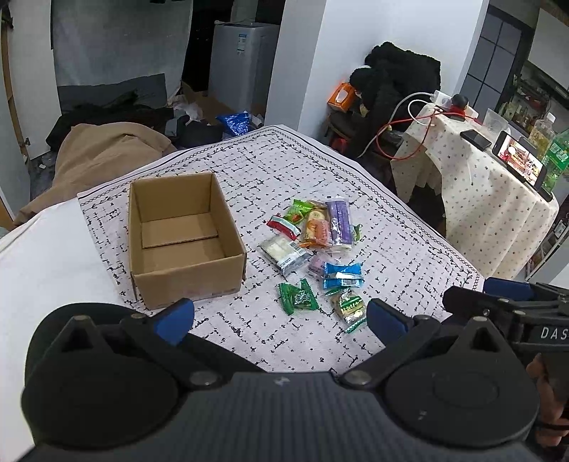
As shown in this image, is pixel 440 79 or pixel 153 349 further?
pixel 440 79

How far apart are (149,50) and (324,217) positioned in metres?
1.937

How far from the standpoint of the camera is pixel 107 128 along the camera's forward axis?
0.820 metres

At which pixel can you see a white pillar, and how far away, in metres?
(330,60), 0.993 metres

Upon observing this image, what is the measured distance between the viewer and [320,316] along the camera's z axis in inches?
16.56

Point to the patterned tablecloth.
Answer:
(320, 170)

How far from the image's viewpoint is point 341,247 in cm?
49.9

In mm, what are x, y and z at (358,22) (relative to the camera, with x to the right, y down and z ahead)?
(360, -1011, 894)

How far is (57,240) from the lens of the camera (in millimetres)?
403

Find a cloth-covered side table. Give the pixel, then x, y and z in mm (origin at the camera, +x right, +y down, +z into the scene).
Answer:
(473,192), at (459, -109, 505)

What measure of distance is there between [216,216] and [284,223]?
13.8 centimetres

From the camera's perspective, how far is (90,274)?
0.377m

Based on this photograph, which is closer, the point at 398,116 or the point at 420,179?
the point at 398,116

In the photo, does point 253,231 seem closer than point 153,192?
No

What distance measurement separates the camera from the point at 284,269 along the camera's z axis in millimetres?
457

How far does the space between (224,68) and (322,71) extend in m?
0.814

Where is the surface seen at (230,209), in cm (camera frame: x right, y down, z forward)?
(-10.9, -6.0, 55.8)

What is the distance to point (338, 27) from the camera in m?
0.866

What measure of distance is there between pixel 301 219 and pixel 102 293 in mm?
407

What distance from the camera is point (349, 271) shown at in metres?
0.442
